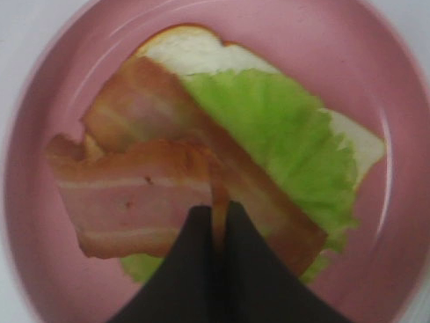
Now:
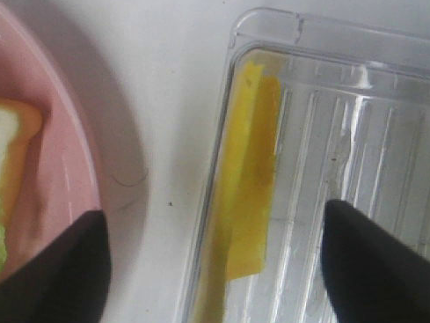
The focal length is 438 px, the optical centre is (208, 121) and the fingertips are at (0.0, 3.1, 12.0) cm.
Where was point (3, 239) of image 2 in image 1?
[346, 230]
